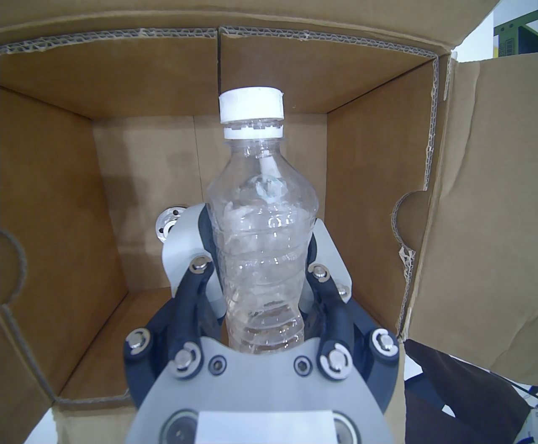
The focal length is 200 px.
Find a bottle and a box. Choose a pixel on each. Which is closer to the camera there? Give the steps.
Bottle: pixel (262, 205), depth: about 9.4 cm
Box: pixel (415, 150), depth: about 16.0 cm
Depths: 9.4 < 16.0
Closer to the camera: bottle
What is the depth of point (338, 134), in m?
0.25
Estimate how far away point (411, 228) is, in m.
0.17
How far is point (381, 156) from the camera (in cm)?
19.3
